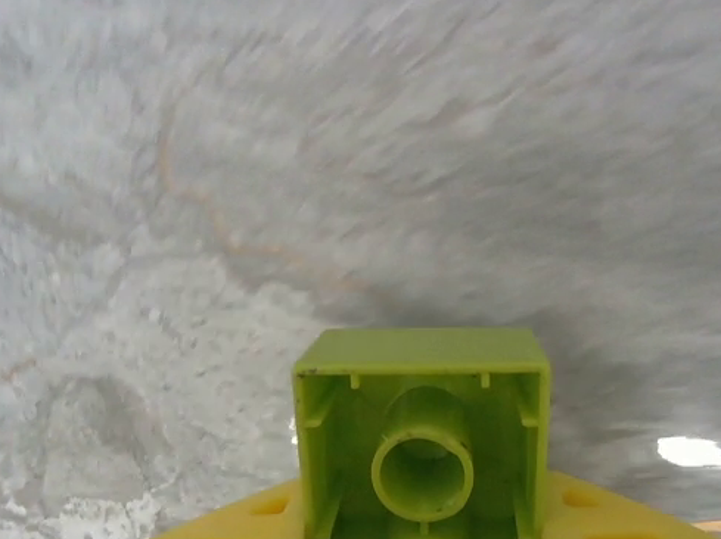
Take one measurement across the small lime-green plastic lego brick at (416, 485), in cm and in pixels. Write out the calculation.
Real size ≈ 3.2 cm
Edge pixels: (304, 485), (543, 485)
Size in pixels = 543 - 304 = 239 px
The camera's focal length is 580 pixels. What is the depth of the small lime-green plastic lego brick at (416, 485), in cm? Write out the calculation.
Distance from the camera = focal length · real size / size in pixels = 580 · 3.2 / 239 = 7.8 cm
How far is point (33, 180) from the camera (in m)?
0.116
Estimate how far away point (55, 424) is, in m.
0.123
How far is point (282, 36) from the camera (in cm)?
10.4
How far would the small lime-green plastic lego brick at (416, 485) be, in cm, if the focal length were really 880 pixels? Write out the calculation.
Distance from the camera = focal length · real size / size in pixels = 880 · 3.2 / 239 = 11.8 cm
